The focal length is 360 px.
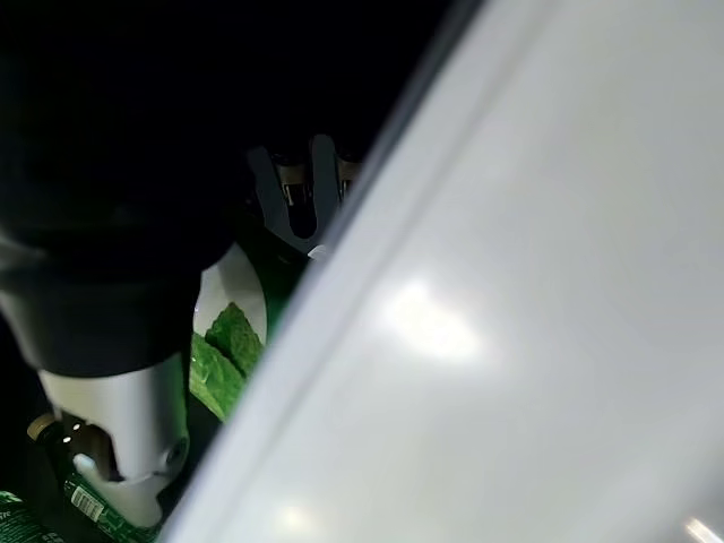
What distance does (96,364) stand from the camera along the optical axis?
0.058m

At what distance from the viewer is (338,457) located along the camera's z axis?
0.214 ft

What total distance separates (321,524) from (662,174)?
78 mm

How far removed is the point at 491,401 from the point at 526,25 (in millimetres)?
61

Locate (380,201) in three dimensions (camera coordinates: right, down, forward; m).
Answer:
(0.006, -0.016, 0.064)

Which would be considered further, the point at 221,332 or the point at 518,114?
the point at 221,332

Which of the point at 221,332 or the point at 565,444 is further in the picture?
the point at 221,332

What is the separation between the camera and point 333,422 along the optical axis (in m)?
0.066

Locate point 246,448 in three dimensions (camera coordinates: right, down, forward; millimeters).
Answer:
(-19, 31, 70)

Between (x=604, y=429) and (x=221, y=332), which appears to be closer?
(x=604, y=429)

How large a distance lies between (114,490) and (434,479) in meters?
0.062

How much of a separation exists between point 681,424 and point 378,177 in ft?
0.213

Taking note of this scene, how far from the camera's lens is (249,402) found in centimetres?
7.2

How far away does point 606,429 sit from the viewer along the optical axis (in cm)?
6.1

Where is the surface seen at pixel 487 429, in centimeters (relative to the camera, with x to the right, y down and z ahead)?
(2.5, 2.4, 6.3)

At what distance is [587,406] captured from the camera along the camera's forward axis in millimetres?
60

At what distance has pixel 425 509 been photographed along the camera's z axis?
2.50 inches

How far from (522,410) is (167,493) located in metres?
0.072

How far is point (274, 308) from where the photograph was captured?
0.089 m

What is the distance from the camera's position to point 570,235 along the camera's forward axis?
0.057 metres
